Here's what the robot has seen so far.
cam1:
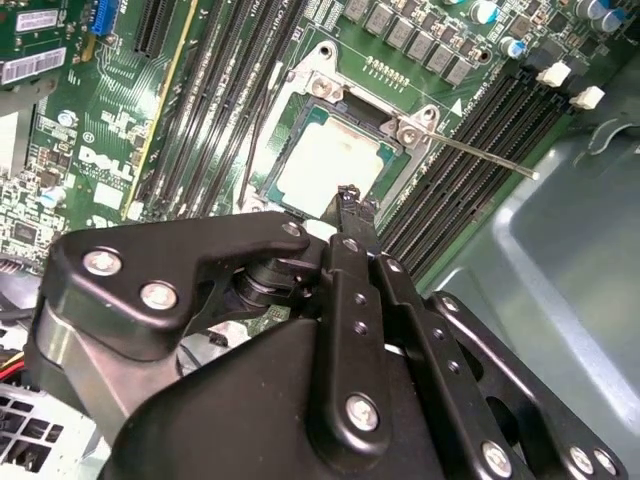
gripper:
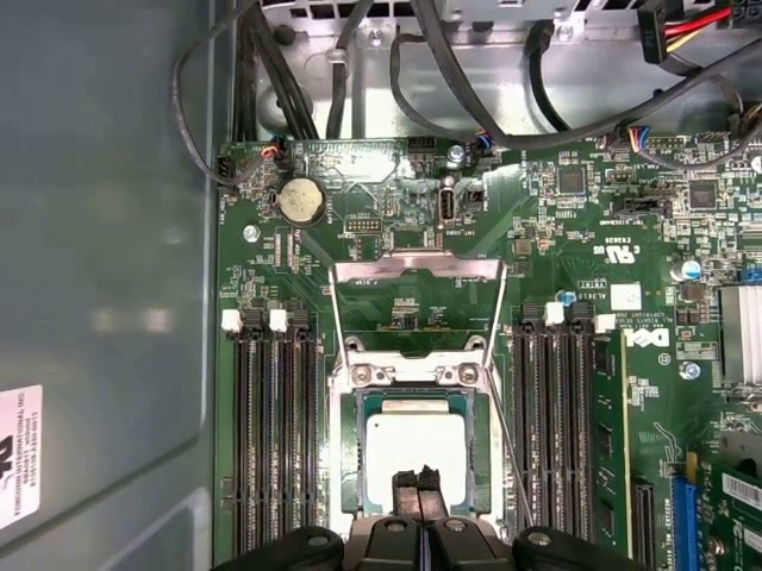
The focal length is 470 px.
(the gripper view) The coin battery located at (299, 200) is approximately 22 millimeters in width.
